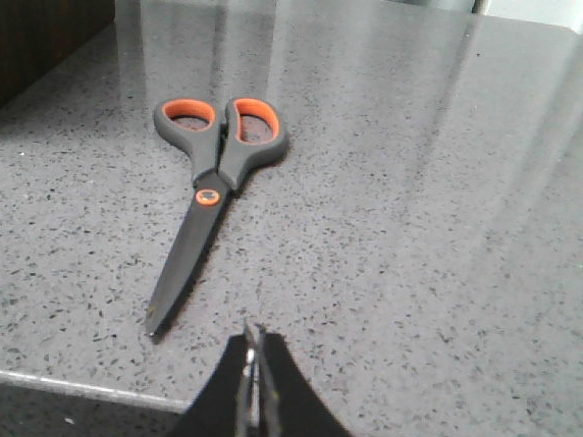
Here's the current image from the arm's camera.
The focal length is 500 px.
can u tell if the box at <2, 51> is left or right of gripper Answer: Left
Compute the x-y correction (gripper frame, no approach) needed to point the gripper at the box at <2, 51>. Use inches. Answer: Left: 5.2in / up: 2.7in
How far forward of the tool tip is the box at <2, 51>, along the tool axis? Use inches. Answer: Approximately 7.2in
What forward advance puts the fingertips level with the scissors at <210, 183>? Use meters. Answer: Approximately 0.118m
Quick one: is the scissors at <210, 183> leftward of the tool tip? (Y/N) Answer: Y
